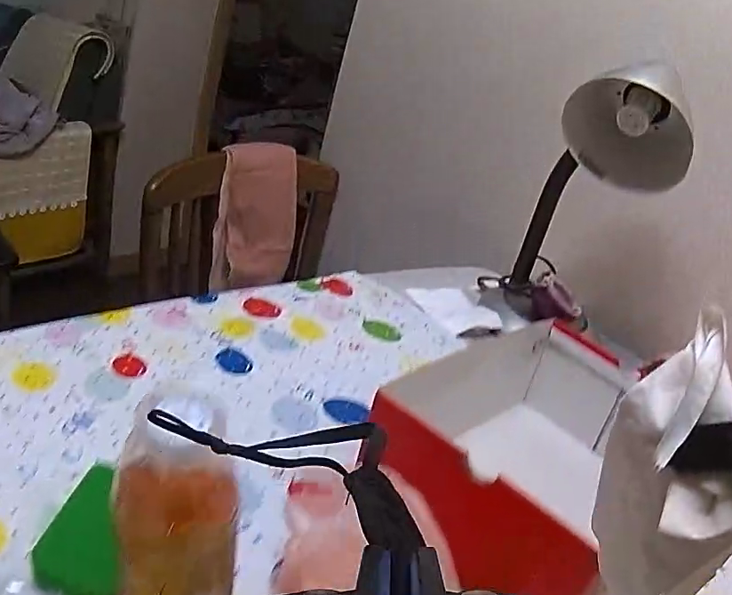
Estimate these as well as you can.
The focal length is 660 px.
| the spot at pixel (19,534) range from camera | 16.3 in |
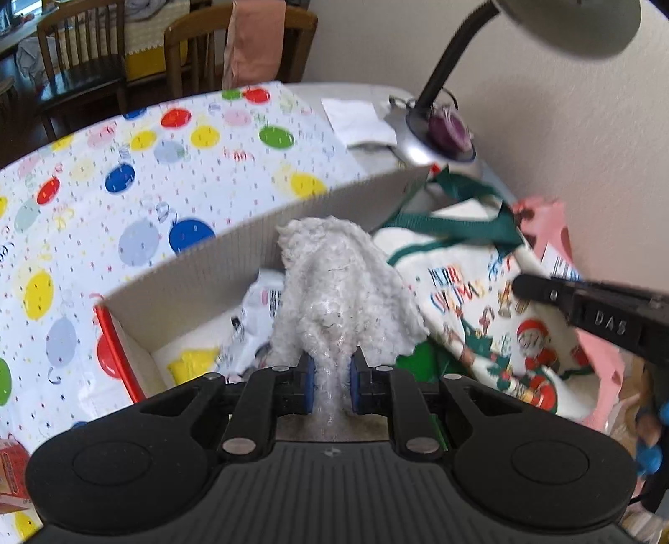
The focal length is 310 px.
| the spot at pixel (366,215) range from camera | 10.6 in |
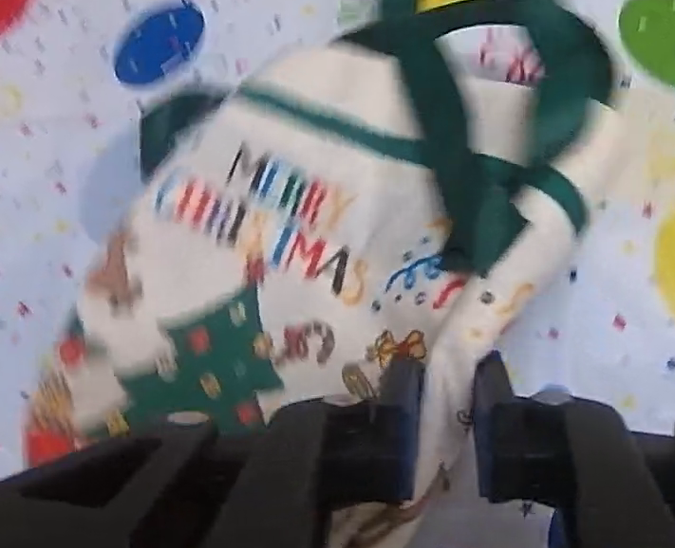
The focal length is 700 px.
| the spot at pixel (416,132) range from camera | 7.1 in |
